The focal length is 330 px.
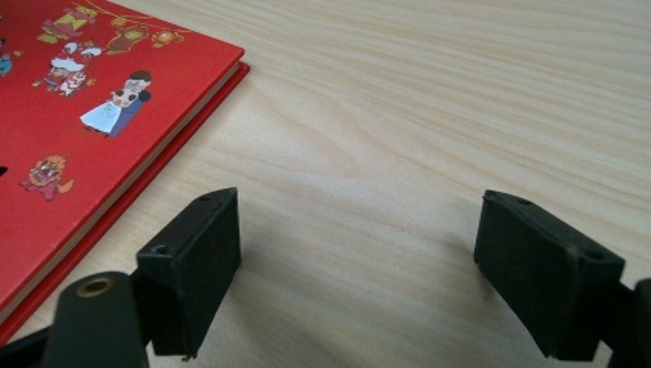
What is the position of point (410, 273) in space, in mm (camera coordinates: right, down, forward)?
(26, 27, 100)

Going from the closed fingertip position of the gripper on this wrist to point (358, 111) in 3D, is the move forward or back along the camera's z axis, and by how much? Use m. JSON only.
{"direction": "forward", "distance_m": 0.021}

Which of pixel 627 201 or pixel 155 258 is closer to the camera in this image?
pixel 155 258

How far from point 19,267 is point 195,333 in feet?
0.214

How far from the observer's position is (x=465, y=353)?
8.9 centimetres

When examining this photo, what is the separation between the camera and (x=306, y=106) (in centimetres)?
13.5

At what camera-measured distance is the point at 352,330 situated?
9.2cm

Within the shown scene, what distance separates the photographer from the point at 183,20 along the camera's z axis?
16.3cm

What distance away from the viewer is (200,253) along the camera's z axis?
64 mm

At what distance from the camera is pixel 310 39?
6.13 inches

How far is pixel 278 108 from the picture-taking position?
0.134 m

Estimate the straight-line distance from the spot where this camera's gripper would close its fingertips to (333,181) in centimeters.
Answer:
1.0

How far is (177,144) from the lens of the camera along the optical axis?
0.123 meters

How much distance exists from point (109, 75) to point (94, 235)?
0.063 metres

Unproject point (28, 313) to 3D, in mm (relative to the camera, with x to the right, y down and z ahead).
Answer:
(-84, 37, 94)

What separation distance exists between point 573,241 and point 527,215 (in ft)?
0.037

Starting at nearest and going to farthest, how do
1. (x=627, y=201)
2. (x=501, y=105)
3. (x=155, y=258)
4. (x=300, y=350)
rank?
1. (x=155, y=258)
2. (x=300, y=350)
3. (x=627, y=201)
4. (x=501, y=105)

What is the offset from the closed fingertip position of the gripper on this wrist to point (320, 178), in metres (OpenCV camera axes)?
(-0.011, -0.008, 0.005)

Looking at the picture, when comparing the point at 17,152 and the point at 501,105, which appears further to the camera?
the point at 501,105

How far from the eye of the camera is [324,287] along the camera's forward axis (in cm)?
9.9

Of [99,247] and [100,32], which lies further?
[100,32]

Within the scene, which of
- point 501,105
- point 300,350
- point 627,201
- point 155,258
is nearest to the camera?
point 155,258

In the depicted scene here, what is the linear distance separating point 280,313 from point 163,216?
0.167 feet

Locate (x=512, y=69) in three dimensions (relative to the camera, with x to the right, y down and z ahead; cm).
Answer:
(8.2, -5.0, 14.5)

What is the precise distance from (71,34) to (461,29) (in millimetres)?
173

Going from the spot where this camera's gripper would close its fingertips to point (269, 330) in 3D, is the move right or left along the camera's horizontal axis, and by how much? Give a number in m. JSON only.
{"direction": "left", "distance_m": 0.024}

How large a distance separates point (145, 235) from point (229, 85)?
6.8 centimetres
